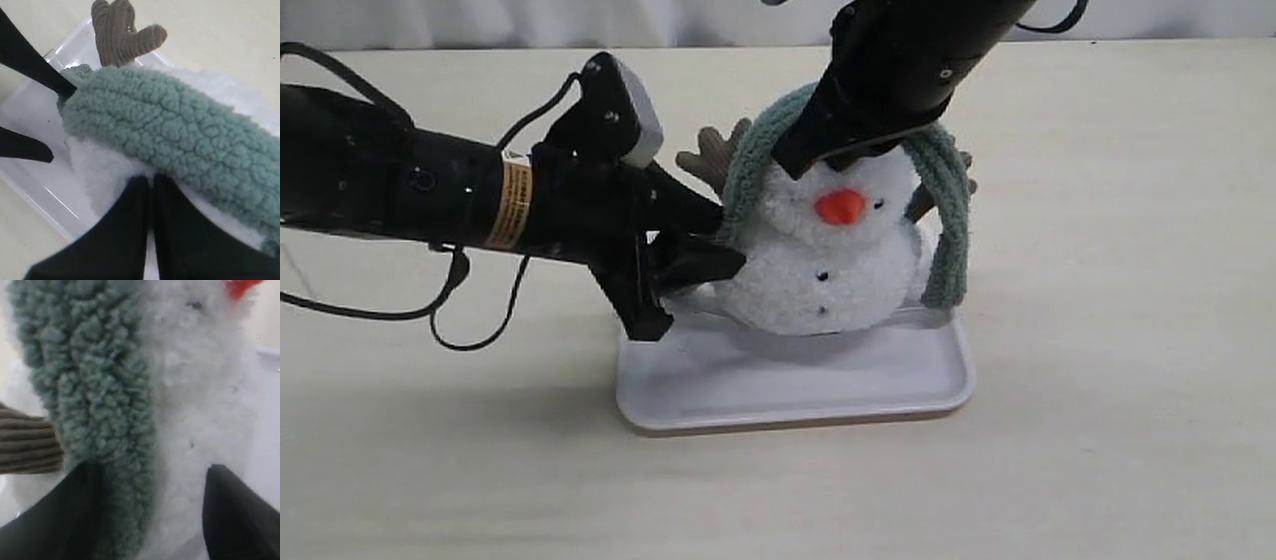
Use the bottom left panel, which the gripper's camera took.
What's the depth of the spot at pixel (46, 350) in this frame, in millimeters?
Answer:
97 millimeters
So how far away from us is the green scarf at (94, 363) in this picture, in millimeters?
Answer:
97 millimeters
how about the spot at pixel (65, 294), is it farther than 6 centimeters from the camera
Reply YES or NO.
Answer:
YES
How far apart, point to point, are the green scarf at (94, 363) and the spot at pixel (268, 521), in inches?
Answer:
2.3 inches
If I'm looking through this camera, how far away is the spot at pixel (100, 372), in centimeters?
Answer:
9.8 centimeters
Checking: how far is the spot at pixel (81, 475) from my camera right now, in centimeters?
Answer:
10.4 centimeters
